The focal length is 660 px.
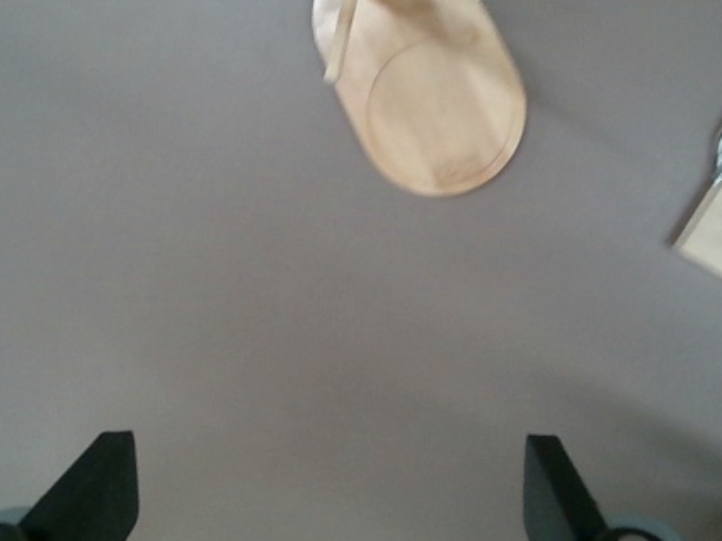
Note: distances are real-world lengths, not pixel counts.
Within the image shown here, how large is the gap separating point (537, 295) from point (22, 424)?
1.631ft

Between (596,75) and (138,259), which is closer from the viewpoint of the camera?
(596,75)

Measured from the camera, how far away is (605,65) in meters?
0.520

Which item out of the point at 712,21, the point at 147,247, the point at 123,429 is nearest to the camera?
the point at 712,21

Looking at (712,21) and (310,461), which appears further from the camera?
(310,461)

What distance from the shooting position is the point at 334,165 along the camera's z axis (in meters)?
0.559

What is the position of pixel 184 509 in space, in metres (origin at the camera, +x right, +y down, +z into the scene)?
(-0.168, 0.228, 0.648)

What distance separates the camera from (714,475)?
591 millimetres

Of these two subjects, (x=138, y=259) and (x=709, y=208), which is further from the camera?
(x=138, y=259)

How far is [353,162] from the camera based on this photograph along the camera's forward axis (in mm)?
557

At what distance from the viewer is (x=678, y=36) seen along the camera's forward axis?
20.06 inches

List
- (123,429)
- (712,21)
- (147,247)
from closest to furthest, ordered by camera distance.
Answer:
(712,21) → (147,247) → (123,429)

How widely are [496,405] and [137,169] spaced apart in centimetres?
38.0

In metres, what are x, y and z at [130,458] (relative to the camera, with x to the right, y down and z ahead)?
(-0.053, 0.043, 0.156)

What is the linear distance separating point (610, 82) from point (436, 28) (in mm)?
148

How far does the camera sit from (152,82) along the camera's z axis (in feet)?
1.829

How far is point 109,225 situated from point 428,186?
0.285 m

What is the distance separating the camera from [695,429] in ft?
1.911

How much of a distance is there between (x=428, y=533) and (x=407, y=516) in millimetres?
25

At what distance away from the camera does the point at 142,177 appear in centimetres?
57.7

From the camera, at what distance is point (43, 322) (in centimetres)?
61.8

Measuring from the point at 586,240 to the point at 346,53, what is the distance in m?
0.254

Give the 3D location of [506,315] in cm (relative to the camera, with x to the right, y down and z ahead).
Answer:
(12.6, 3.9, 57.5)
